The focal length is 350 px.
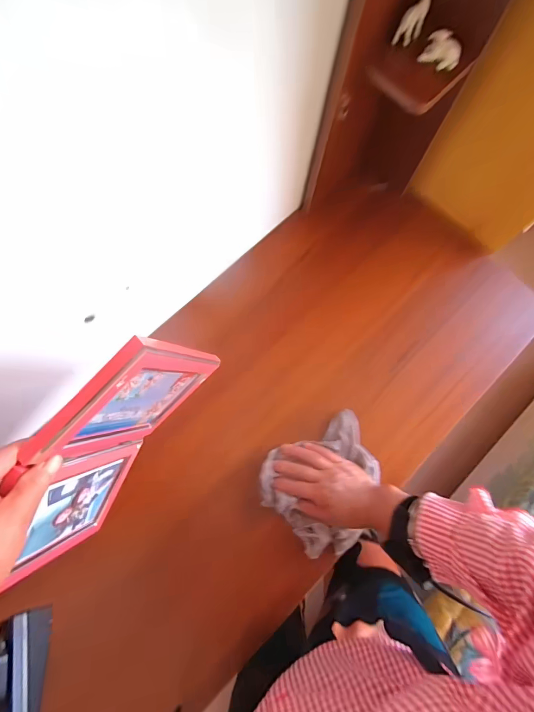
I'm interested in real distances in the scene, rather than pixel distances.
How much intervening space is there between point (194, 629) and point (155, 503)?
18.2 centimetres

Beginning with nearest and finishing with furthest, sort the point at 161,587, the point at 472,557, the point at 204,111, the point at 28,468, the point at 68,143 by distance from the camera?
the point at 28,468
the point at 472,557
the point at 68,143
the point at 204,111
the point at 161,587

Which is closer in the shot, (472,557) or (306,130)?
(472,557)

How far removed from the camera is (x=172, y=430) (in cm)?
56.2

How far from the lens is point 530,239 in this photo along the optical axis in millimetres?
1572

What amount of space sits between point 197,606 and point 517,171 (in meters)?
0.816

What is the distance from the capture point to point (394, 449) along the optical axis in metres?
0.564

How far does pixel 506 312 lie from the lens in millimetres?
613

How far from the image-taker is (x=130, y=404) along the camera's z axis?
1.199 feet

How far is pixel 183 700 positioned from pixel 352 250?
0.714 meters

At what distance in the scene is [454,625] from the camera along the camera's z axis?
2.157 feet

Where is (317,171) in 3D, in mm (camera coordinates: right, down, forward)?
(79, -290, 555)

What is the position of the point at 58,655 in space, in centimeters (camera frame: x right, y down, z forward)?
(-26.2, 37.6, 44.5)

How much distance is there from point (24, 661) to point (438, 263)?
2.367ft

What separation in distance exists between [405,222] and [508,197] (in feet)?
0.510

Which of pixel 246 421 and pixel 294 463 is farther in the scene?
pixel 246 421

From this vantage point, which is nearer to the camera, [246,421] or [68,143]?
[68,143]

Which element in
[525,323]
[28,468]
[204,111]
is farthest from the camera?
[525,323]

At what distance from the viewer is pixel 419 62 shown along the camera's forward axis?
417 millimetres

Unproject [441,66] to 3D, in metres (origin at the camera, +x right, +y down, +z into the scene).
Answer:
(0.205, -0.338, 0.414)

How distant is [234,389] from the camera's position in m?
0.584

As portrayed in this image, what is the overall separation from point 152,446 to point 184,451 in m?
0.049

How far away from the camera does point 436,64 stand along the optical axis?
1.357ft
